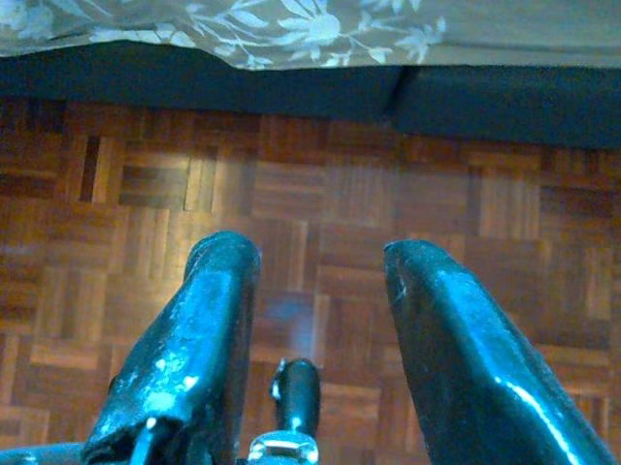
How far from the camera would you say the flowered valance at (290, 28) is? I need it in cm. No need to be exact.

43 cm

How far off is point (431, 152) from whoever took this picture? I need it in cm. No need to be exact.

73 cm

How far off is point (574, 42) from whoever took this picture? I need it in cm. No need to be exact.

42 cm

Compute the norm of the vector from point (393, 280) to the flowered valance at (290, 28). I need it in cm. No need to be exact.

41 cm

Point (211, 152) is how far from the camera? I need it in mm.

741 mm

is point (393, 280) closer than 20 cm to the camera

Yes

